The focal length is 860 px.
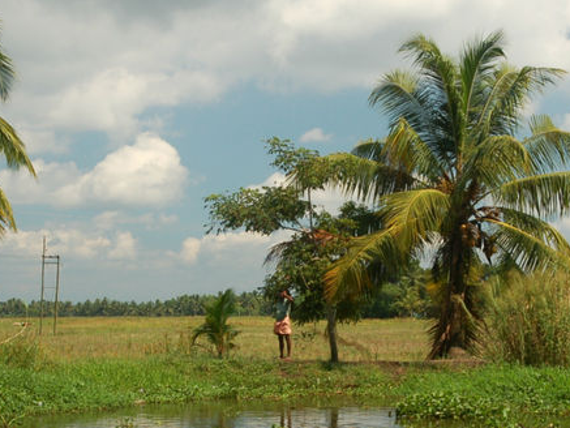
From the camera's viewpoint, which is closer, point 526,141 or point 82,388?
point 82,388

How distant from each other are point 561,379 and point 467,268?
22.5 feet

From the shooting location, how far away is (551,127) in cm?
2210

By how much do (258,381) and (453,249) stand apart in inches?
252

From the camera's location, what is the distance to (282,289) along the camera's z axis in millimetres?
22185

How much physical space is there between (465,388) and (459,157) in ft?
27.6

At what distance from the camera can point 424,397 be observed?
48.5 feet

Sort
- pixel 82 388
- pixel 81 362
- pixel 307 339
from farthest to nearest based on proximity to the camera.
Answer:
pixel 307 339 > pixel 81 362 > pixel 82 388

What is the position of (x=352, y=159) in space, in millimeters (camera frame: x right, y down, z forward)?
(1775, -1397, 22320)

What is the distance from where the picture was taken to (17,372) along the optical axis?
17.1 metres

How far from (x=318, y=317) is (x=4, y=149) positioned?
8.86 m

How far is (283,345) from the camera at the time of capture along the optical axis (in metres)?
25.4

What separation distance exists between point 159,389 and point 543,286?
8.55 meters

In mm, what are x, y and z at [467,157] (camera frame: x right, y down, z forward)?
(4720, -1462, 21995)

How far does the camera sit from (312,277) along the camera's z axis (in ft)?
71.6

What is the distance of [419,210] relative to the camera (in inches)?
802

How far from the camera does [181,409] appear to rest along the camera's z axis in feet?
53.7

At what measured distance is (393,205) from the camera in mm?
20861

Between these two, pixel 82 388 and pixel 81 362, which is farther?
pixel 81 362

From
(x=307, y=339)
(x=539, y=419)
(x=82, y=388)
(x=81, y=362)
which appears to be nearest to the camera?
(x=539, y=419)

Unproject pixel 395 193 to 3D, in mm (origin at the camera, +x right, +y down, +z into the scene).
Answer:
(2799, -505, 21501)

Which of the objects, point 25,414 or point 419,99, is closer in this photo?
point 25,414

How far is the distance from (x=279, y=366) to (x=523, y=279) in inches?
250
